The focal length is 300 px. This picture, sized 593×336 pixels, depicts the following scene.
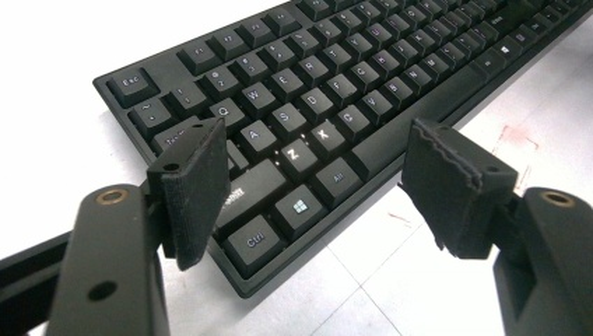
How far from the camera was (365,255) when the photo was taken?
0.145 m

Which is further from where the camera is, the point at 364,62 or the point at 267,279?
the point at 364,62

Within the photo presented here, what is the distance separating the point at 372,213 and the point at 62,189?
148 mm

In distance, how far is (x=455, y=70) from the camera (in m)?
0.193

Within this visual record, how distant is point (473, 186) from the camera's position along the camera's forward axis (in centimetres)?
6.6

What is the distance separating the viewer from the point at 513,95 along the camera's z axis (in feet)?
0.709

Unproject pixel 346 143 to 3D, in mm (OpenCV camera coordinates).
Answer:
(25, -12, 152)

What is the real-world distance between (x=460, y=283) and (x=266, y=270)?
9.5 cm

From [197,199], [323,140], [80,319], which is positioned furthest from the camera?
[323,140]

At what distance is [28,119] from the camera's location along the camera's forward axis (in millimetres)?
151

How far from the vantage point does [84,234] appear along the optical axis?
0.062 meters

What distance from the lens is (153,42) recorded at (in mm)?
187

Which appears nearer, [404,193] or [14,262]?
[14,262]

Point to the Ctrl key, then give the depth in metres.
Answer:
[253,242], 0.122 metres

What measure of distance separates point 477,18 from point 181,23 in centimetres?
20.9

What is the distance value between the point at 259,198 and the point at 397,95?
0.321ft

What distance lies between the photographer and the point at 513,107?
8.28 inches

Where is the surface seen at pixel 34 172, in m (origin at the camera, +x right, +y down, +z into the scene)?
(-0.121, 0.002, 0.139)
